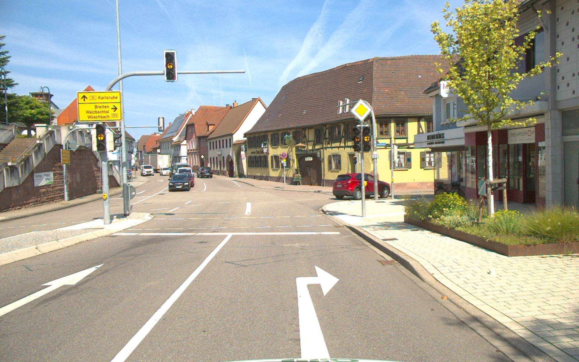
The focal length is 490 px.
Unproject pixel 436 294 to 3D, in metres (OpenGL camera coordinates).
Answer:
(1.89, -1.47, -6.45)

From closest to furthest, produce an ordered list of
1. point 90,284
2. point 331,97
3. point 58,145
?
point 90,284, point 58,145, point 331,97

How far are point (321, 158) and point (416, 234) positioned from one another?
129 ft

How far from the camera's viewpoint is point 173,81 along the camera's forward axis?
17720 mm

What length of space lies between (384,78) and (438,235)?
3807 cm

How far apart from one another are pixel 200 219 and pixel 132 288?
12.6 metres

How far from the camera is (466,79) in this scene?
10.7m

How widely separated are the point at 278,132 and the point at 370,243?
46432mm

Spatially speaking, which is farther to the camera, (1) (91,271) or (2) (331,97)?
(2) (331,97)

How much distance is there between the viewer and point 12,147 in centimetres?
3318

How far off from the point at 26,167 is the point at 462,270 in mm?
28482

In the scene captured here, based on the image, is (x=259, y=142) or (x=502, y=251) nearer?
(x=502, y=251)

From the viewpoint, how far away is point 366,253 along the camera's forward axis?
9.81 m

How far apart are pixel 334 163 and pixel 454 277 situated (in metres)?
42.1

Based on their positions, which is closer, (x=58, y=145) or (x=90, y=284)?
(x=90, y=284)

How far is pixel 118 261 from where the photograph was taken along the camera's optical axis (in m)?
9.31

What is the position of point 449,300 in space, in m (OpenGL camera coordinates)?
(1.99, -1.49, -6.24)

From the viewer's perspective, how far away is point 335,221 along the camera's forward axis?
58.0ft

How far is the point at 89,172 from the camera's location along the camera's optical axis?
1713 inches

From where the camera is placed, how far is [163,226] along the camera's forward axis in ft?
54.5

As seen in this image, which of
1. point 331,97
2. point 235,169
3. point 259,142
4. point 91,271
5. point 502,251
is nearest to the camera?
point 91,271

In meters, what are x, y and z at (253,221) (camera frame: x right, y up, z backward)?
(-1.51, -1.54, -18.09)

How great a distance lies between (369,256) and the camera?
9488mm
